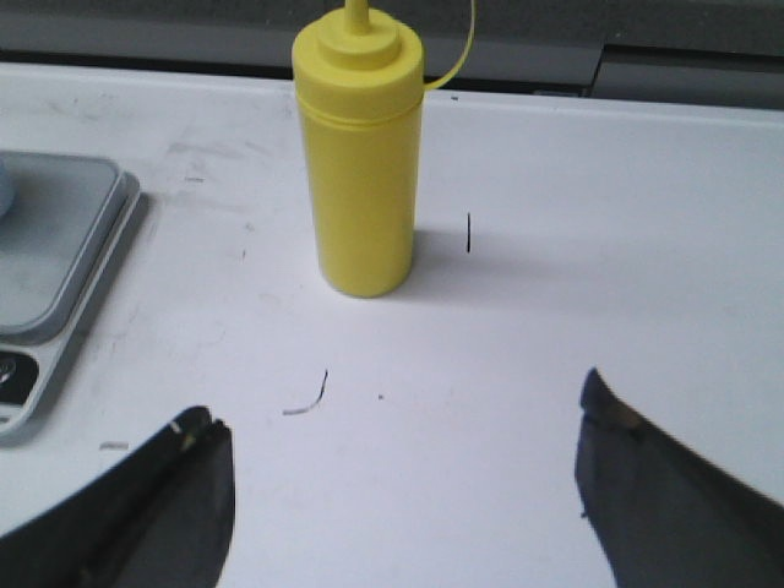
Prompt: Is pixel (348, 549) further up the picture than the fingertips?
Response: no

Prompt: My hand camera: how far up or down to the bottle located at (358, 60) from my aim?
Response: 6.8cm up

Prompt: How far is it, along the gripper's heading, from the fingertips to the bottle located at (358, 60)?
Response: 18.2cm

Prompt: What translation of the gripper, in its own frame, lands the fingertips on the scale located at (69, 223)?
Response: 20.3cm left, 2.9cm down, 26.7cm forward

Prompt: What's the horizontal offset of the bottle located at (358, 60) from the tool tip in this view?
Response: 1.7cm left

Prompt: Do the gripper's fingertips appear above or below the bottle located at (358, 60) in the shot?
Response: below

